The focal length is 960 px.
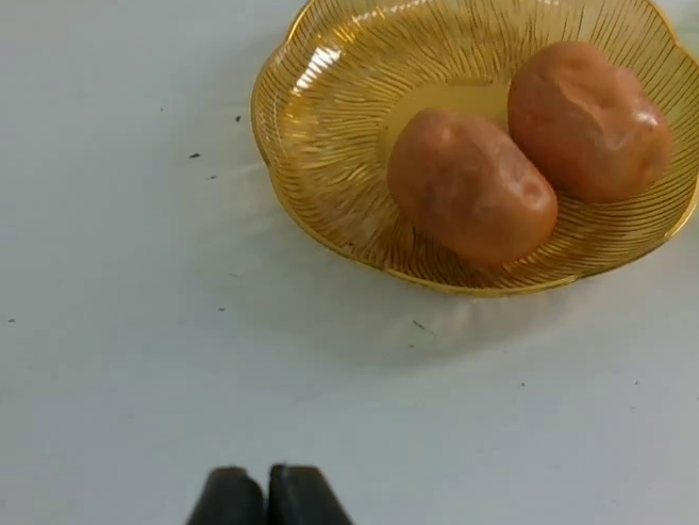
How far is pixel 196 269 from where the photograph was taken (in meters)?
0.530

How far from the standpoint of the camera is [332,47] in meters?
0.580

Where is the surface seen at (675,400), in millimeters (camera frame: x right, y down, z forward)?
(158, 68, 492)

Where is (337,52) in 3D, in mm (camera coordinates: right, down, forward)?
(-7, -125, 581)

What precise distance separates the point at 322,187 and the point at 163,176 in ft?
0.321

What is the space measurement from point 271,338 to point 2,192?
19.2 cm

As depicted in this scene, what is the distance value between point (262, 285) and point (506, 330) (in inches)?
5.18

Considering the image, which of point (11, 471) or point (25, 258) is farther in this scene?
point (25, 258)

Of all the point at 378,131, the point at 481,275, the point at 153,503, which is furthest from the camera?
the point at 378,131

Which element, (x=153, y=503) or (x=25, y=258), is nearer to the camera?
(x=153, y=503)

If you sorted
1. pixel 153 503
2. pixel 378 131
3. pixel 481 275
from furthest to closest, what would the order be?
pixel 378 131, pixel 481 275, pixel 153 503

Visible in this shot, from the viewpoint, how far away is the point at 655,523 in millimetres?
457

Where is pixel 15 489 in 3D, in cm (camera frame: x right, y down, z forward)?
(-16.5, 11.2, 45.9)

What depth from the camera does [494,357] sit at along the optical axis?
0.503 meters

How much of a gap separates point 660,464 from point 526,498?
6.6 cm

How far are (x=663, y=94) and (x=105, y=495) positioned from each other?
1.230 ft

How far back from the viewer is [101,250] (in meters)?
0.536

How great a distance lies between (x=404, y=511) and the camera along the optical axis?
457mm

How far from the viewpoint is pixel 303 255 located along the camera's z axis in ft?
1.758

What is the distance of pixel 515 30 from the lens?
0.598m

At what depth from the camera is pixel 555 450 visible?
1.560 ft

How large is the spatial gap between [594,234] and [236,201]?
0.197m
